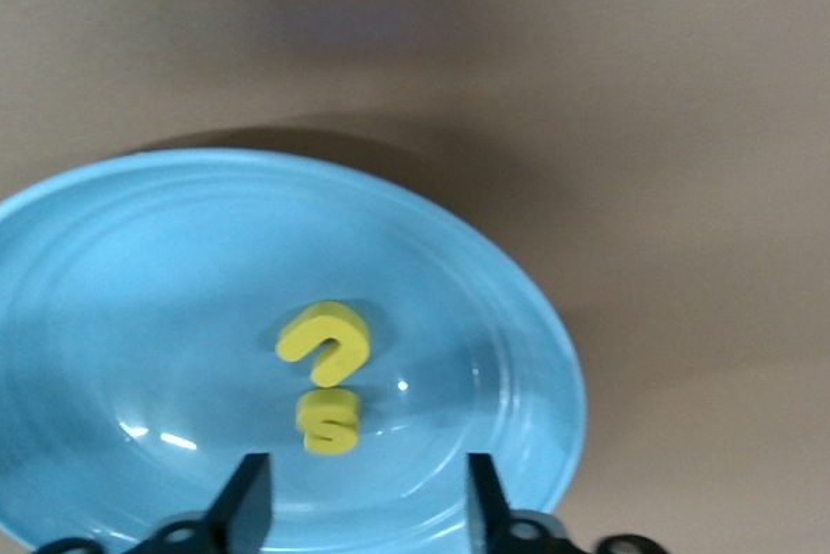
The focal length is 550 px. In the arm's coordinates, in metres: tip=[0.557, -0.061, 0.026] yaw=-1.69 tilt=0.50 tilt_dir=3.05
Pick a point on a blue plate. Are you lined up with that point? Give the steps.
Blue plate: at (76, 284)
Where the gripper would land: (370, 412)
Error right in the picture ≈ -0.080 m
Error up in the picture ≈ 0.057 m
Picture right, in the arm's axes = (cos(yaw), sin(yaw)) = (cos(-1.69), sin(-1.69)) = (-0.119, -0.993)
Picture up, in the arm's axes = (-sin(yaw), cos(yaw)) = (0.993, -0.119)
Move = error right · picture right + error up · picture up = -0.080 · (-0.119, -0.993) + 0.057 · (0.993, -0.119) = (0.066, 0.073) m
New position = tip + move = (0.557, -0.061) + (0.066, 0.073) = (0.623, 0.012) m
Length of the move = √(0.066² + 0.073²) = 0.098 m
Lined up (within 0.02 m)? 0.098 ≥ 0.02, so no
